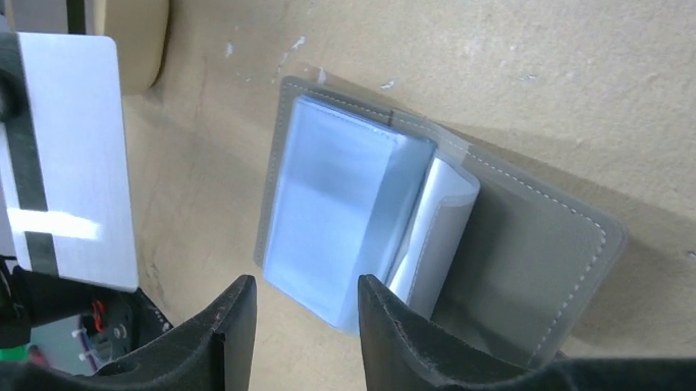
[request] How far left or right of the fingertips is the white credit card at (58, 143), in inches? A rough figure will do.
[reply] left: 3in
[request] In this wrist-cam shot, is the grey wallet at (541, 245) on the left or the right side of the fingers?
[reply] right
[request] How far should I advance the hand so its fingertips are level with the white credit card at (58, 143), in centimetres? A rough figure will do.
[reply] 4cm
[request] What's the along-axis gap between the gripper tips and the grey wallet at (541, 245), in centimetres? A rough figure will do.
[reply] 1cm
